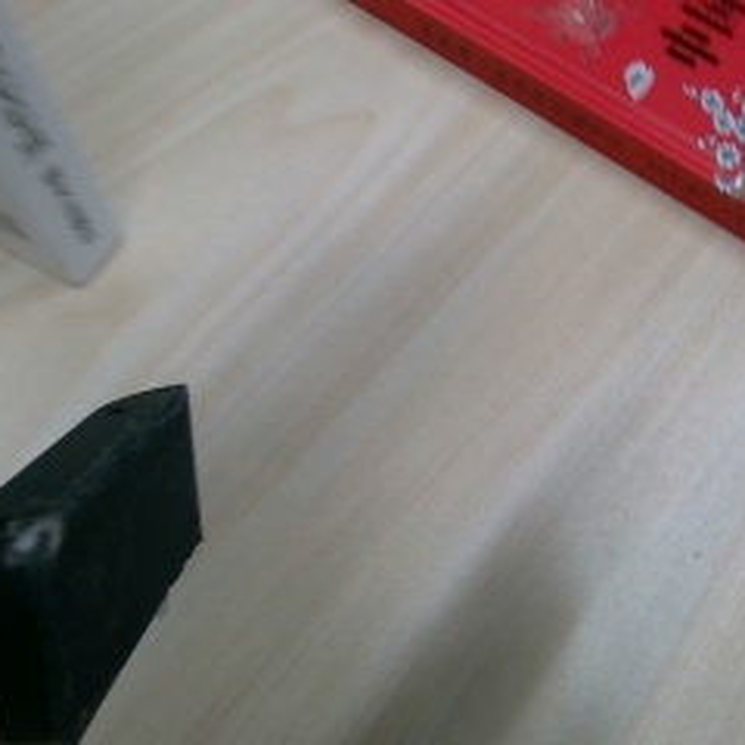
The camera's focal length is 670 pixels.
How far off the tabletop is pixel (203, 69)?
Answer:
Approximately 0.0 cm
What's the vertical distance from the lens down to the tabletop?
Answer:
Approximately 13.6 cm
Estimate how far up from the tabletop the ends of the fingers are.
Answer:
Approximately 3.2 cm
